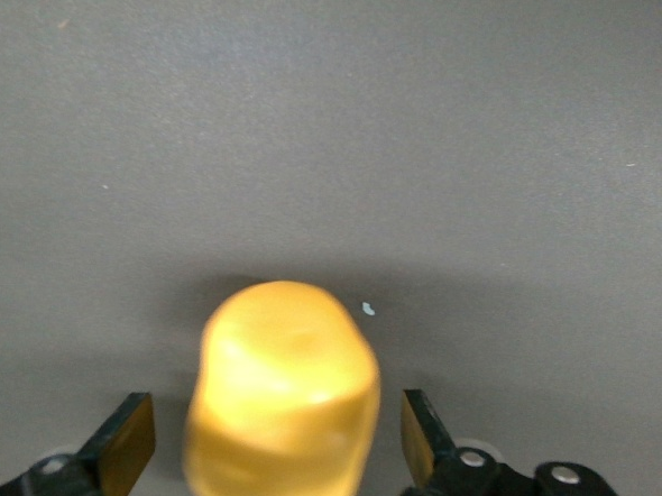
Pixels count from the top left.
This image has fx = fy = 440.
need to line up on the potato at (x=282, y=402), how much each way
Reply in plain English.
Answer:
The sideways and vertical offset from the gripper's axis to the potato at (x=282, y=402) is 0.3 centimeters right and 2.0 centimeters up.
